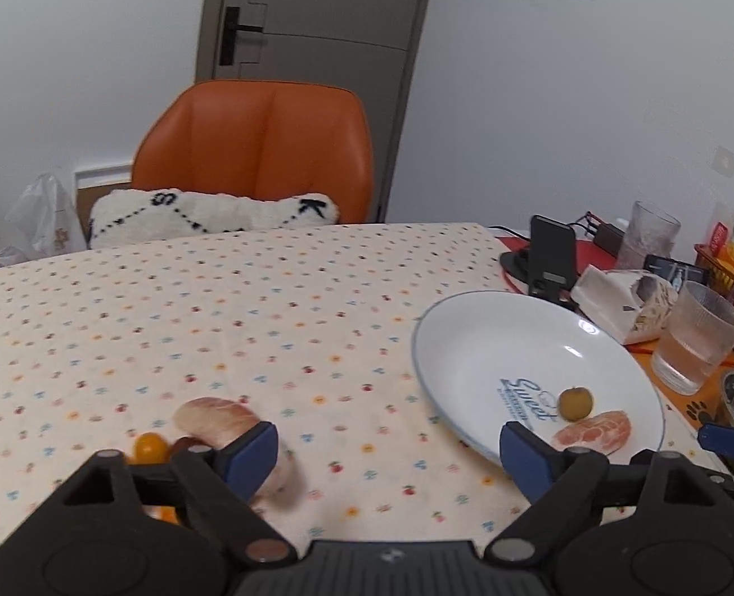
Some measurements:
- What's the distance from my viewpoint to the point at x=634, y=255? Reply in plain English.
- About 48.7 centimeters from the camera.
- So how far away from us is the point at x=158, y=430 in this picture? Reply in plain English.
- Roughly 23.4 centimeters from the viewpoint.
- Depth check: which is nearer the camera, the point at x=681, y=203 or the point at x=98, y=70? Reply in plain English.
- It's the point at x=681, y=203.
- Using depth, how far is the point at x=549, y=113 from the point at x=158, y=430? Reply in plain English.
- Around 115.4 centimeters, point to point.
- Depth reading at the point at x=76, y=259? Reply in plain English.
- Somewhere near 39.2 centimeters.
- Is the point at x=372, y=355 more in the foreground than the point at x=549, y=113? (yes/no)
- Yes
- distance the point at x=76, y=259 and the point at x=681, y=203
Reply in plain English.
- The distance is about 103.8 centimeters.
- Using depth, how far is the point at x=372, y=355 from the point at x=98, y=70? Reply in plain English.
- About 155.7 centimeters, straight-line.
